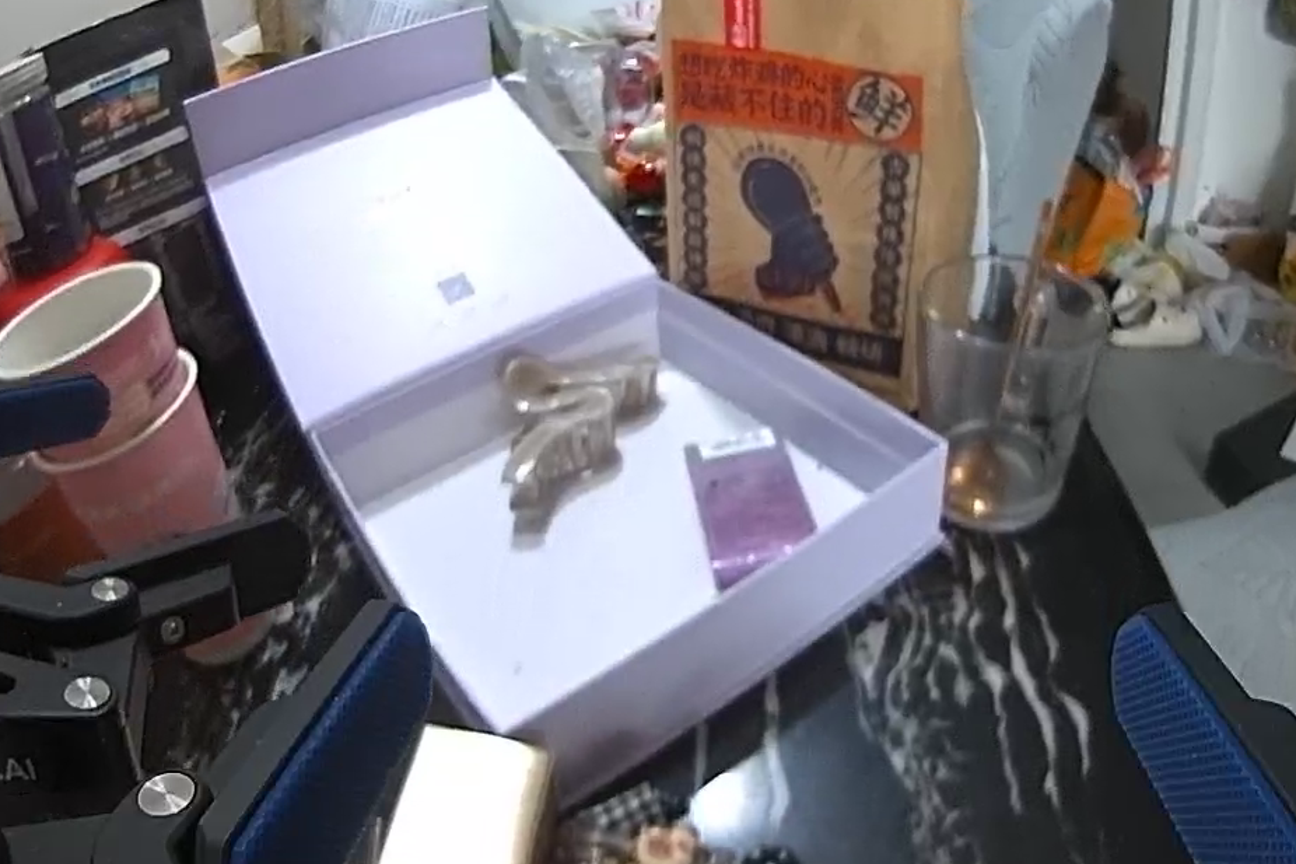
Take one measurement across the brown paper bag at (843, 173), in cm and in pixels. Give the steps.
Actual span ≈ 16.7 cm
Endpoints: (667, 180), (976, 169)
Apparent span = √((976 − 667)² + (180 − 169)²) = 309 px
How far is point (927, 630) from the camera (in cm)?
35.3
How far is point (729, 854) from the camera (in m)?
0.265
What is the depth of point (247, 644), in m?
0.339
